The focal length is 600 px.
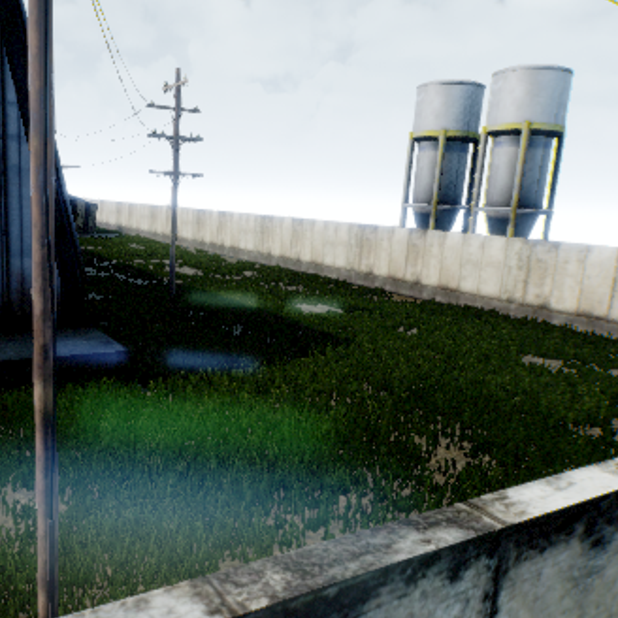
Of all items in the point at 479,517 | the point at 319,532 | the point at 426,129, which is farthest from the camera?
the point at 426,129

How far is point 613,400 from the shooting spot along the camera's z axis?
17197 millimetres

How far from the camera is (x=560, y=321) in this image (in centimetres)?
2776

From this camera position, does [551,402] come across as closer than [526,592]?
No

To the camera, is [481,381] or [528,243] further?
[528,243]

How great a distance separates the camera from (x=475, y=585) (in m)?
2.47

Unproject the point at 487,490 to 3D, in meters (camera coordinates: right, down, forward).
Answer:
(3.16, 3.35, 11.55)

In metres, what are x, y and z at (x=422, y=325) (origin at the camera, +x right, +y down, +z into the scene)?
(4.42, 0.70, 25.40)

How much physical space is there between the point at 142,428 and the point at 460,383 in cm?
942

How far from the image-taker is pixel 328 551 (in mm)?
2170

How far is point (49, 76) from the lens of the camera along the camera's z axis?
16.8ft

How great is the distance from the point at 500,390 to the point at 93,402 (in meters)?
10.5

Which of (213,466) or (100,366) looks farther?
(100,366)

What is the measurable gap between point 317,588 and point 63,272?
1809cm

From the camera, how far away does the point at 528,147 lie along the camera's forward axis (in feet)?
119

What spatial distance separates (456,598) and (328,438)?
10.2 metres

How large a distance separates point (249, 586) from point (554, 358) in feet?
72.7

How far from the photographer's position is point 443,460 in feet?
41.7

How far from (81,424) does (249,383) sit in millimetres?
4888

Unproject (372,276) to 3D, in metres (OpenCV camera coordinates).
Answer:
(3.48, -1.88, 36.83)

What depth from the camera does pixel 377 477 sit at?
10.6 m

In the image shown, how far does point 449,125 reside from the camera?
132 ft

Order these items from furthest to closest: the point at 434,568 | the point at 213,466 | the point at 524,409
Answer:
1. the point at 524,409
2. the point at 213,466
3. the point at 434,568
